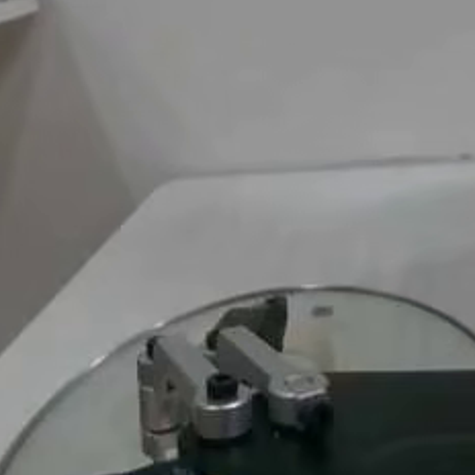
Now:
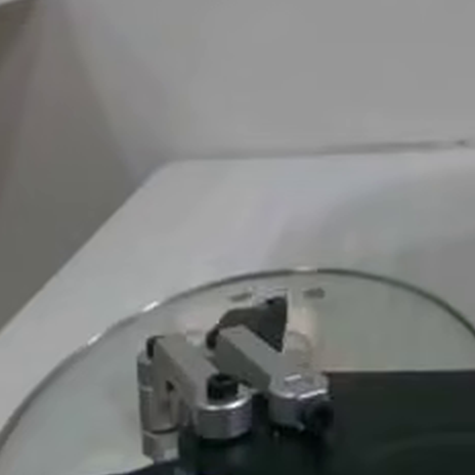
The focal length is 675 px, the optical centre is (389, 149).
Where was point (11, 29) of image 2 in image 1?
[9, 47]
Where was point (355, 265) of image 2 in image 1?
[361, 281]
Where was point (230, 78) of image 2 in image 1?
[231, 94]
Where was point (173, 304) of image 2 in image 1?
[178, 323]
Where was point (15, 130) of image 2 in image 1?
[14, 148]
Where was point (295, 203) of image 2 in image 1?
[299, 219]
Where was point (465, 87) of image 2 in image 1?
[468, 98]
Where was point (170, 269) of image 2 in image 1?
[174, 287]
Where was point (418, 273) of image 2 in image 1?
[426, 288]
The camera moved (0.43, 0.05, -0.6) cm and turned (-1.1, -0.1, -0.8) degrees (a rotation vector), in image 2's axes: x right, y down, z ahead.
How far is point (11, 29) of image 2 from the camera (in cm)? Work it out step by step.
Match in image 1: (9, 47)
Lens distortion: small
Corrected for the turn = (9, 47) rotated by (1.1, 0.1, 0.8) degrees = (11, 29)
Shift in x = 11 - 11 = 0 px, too small to triangulate
Estimated depth ≈ 70.6 cm
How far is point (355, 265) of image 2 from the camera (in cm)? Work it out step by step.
Match in image 1: (361, 281)
Lens distortion: small
Corrected for the turn = (361, 281) rotated by (1.1, 0.1, 0.8) degrees = (361, 267)
Shift in x = 361 - 355 = 6 px, too small to triangulate
Estimated depth ≈ 51.9 cm
